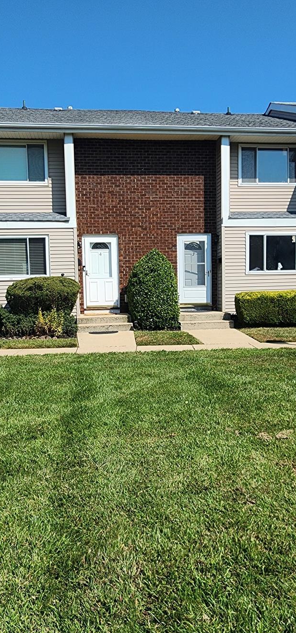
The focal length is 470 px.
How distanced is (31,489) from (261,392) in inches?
115

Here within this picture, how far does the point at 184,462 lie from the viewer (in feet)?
11.0

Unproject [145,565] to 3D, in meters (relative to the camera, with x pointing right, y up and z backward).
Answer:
(-0.01, -1.19, -2.22)

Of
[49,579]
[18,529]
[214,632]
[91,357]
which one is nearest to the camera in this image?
[214,632]

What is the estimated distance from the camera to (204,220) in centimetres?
1455

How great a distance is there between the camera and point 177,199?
14.5m

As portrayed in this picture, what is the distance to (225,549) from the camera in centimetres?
231

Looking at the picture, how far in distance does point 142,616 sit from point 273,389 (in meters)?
3.63

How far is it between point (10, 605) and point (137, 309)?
10.1 metres

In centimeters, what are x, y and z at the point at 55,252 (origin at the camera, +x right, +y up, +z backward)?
(-258, 179, -1317)

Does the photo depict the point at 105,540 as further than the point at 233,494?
No

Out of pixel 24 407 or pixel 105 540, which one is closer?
pixel 105 540

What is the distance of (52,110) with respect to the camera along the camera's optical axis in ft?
53.9

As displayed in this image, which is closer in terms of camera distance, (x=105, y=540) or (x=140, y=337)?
(x=105, y=540)

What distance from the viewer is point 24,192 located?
45.1ft

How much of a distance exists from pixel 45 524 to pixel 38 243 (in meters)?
11.3

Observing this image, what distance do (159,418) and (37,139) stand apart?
11.5m

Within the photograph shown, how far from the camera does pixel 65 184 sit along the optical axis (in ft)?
44.2

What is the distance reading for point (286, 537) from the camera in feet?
7.90

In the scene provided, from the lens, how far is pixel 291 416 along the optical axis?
4.28 m

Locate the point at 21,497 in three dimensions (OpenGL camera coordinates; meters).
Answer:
(-0.79, -1.13, -2.92)

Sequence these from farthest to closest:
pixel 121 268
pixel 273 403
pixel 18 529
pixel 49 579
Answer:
pixel 121 268
pixel 273 403
pixel 18 529
pixel 49 579

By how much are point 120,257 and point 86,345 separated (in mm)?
5074
